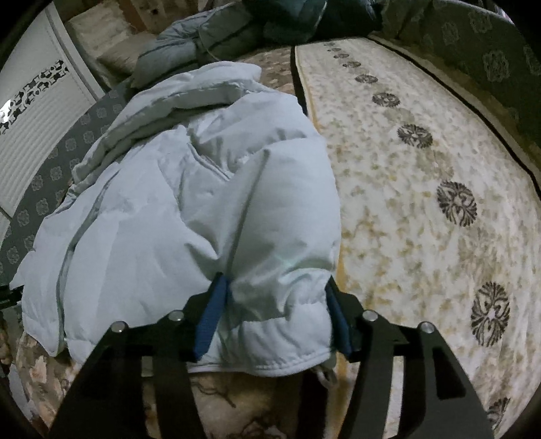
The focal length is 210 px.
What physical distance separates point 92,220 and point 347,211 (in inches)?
10.22

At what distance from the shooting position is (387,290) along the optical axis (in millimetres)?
112

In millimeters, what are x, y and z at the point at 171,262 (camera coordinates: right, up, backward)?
(-58, -24, -112)

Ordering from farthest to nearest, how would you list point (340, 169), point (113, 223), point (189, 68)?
point (189, 68) → point (340, 169) → point (113, 223)

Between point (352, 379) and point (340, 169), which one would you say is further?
point (340, 169)

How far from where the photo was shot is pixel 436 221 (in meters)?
0.126

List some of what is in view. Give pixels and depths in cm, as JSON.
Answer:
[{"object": "cream patterned blanket", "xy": [423, 176], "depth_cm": 15.2}]

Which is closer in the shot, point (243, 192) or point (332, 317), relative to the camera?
point (332, 317)

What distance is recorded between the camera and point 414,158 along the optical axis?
16.7cm

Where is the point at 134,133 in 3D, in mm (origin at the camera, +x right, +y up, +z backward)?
(-225, 147, -269)

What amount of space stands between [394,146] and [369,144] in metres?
0.029

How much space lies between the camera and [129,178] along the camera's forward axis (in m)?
0.190

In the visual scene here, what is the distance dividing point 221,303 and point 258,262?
2.8 centimetres

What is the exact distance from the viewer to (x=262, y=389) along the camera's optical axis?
0.095m

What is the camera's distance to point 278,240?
9.7 centimetres

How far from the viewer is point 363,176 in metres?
0.173

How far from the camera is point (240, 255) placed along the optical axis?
0.106 meters

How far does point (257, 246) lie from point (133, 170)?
199 millimetres
